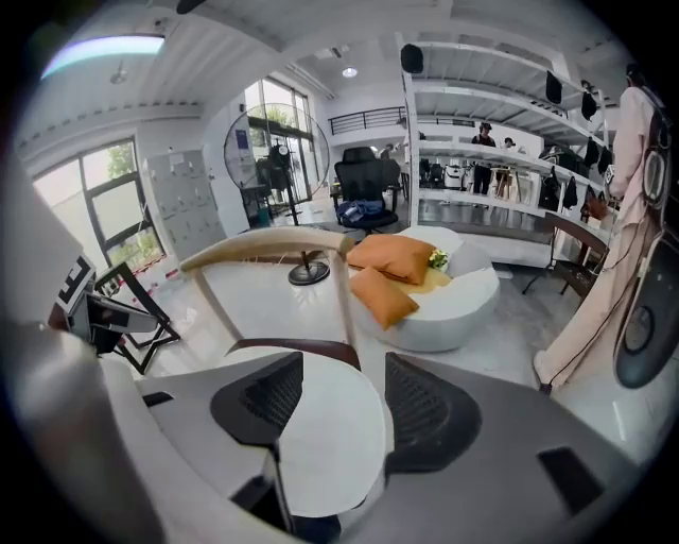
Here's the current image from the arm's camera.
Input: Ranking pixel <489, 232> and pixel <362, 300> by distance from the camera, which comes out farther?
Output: pixel <489, 232>
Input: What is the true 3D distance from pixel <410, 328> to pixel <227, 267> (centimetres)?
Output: 261.7
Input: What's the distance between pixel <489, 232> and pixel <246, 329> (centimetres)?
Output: 274.7
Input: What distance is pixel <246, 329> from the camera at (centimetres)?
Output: 109.0
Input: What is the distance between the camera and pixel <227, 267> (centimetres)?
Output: 220.2
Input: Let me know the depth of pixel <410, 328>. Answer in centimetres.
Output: 67.2
